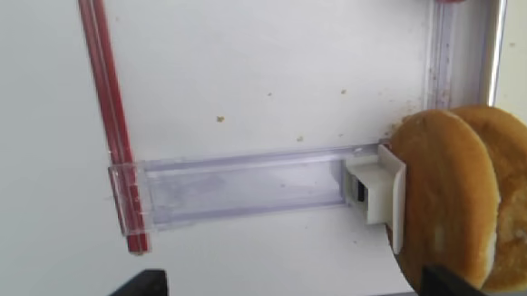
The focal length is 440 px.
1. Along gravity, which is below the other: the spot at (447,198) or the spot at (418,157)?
spot at (418,157)
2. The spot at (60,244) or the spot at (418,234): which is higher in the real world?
spot at (418,234)
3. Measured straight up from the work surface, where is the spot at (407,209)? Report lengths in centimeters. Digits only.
4.9
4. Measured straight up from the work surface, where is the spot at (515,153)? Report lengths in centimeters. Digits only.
6.5
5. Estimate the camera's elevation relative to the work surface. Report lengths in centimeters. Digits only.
22.9
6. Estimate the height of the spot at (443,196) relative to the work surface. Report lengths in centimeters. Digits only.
7.3
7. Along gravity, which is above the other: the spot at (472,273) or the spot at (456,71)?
spot at (472,273)
